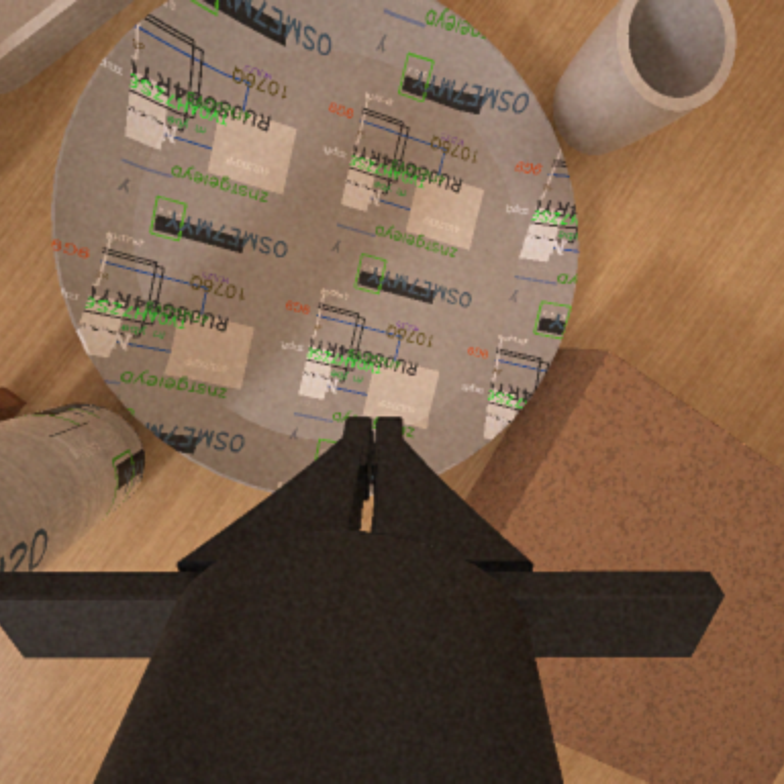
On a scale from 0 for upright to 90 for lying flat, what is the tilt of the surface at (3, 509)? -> 0 deg.
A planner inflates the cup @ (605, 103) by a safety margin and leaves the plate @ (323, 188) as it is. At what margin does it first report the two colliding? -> 12 millimeters.
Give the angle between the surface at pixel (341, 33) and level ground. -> 31 deg.
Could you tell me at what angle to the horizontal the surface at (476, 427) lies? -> 34 deg.
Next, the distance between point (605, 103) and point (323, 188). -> 129 millimeters.
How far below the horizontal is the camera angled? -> 79 deg.
